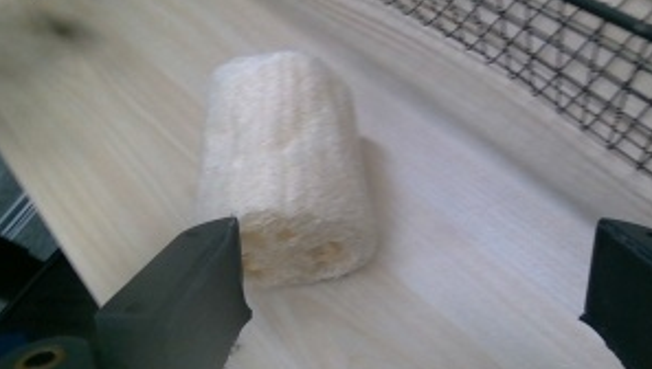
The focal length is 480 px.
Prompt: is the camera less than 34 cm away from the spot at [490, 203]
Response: yep

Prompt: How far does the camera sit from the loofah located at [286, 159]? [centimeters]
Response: I'd say 16.3 cm.

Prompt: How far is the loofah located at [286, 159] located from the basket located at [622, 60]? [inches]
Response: My estimate is 5.7 in.

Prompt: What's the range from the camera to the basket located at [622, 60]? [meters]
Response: The depth is 0.190 m.

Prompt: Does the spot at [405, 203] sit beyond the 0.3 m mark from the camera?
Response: nope

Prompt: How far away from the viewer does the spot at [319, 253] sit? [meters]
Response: Roughly 0.180 m from the viewpoint.

